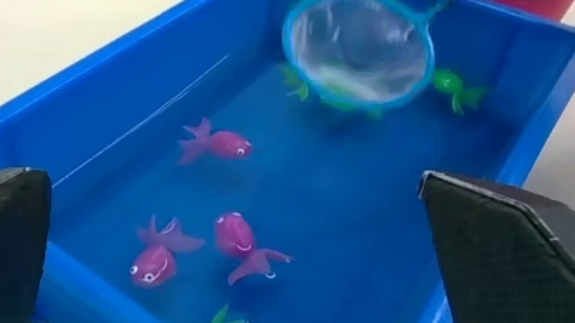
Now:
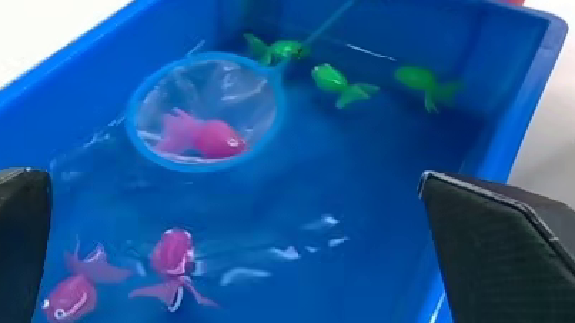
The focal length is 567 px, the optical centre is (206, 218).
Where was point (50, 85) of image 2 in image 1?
[112, 67]
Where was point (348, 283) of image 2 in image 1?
[371, 268]
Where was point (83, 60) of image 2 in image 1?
[143, 47]
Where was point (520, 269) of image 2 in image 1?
on the gripper
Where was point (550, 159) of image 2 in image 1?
out of view
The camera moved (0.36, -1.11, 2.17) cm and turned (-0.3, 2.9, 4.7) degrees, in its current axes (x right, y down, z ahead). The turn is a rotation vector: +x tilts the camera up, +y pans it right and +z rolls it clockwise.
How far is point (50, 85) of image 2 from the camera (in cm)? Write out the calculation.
In image 1: (112, 67)
Lens distortion: small
Corrected for the turn = (112, 67) rotated by (0.3, -2.9, -4.7) degrees = (70, 72)
Parallax in x = 70 − 50 = 20 px
Pixels from centre = 70 − 206 = -136 px
Depth = (focal length × move right − pixels from centre × move ahead) / parallax = (567 × 0.36 − (-136) × 2.17) / 20 = (204.12 − (-295.12)) / 20 = 499.24 / 20 = 25.0 cm
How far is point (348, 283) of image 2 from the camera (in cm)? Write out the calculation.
In image 1: (371, 268)
Lens distortion: small
Corrected for the turn = (371, 268) rotated by (0.3, -2.9, -4.7) degrees = (344, 252)
Parallax in y = 252 − 283 = -31 px
Pixels from centre = 252 − 218 = 34 px
Depth = (focal length × move down − pixels from centre × move ahead) / parallax = (567 × (-1.11) − 34 × 2.17) / (-31) = (-629.37 − 73.78) / (-31) = -703.15 / (-31) = 22.7 cm
